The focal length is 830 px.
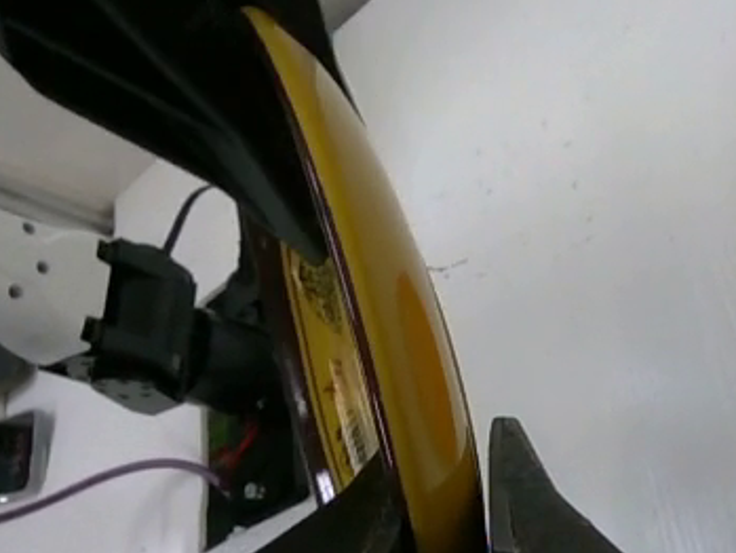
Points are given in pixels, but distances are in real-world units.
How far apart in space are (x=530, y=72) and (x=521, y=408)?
20.8 centimetres

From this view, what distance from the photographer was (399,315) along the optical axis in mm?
121

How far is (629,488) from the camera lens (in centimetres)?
35.8

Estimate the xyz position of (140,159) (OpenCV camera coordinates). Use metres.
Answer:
(-0.214, -0.111, 0.842)

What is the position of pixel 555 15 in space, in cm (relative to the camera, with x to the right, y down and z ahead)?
(11.4, -15.8, 50.1)

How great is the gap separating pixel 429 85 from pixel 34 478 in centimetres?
52.5

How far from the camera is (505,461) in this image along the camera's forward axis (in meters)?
0.113

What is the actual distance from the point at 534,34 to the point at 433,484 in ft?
1.468

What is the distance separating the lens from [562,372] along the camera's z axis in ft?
1.340

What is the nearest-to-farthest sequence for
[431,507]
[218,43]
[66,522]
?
[431,507], [218,43], [66,522]

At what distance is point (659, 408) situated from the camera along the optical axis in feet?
1.182

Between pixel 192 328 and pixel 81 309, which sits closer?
pixel 81 309

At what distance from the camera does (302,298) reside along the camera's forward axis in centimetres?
23.4

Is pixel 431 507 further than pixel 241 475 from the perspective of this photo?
No

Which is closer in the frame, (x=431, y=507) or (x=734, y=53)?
(x=431, y=507)

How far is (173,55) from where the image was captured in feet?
0.516

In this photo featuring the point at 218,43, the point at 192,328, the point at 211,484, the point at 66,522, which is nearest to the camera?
the point at 218,43

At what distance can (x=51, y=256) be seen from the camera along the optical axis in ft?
1.507

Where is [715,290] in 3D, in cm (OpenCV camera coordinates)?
(15.8, 0.6, 35.9)

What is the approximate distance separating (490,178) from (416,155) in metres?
0.076

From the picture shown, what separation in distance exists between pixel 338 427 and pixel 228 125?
0.301 feet

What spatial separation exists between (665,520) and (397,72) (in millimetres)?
380

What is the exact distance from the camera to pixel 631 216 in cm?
40.8
